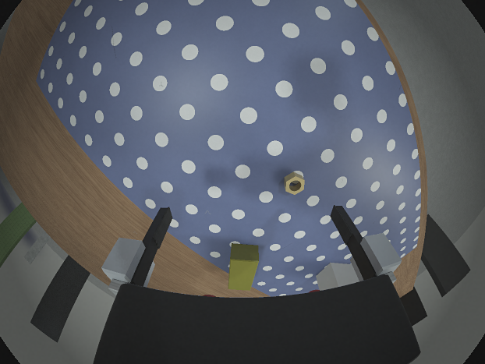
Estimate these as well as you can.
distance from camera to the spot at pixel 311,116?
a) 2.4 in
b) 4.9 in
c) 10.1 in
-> b
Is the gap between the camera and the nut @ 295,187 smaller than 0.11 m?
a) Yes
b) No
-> b
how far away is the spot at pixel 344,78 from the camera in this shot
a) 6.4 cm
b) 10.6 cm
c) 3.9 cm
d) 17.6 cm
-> b
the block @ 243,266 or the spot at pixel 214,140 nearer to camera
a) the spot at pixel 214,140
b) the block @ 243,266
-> a
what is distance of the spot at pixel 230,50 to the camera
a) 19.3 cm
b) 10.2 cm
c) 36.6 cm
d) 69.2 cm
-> b
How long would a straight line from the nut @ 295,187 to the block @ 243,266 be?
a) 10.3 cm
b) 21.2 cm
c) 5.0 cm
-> a
